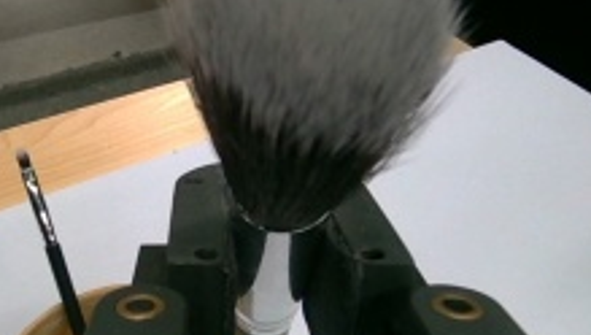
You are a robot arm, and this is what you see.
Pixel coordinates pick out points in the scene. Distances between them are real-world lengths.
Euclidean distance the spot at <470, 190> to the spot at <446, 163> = 3cm.
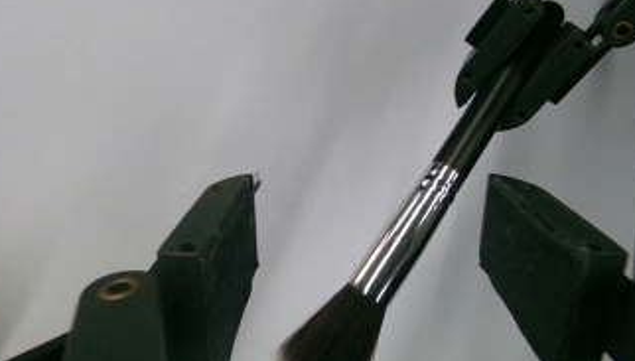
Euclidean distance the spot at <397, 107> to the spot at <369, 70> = 3cm.
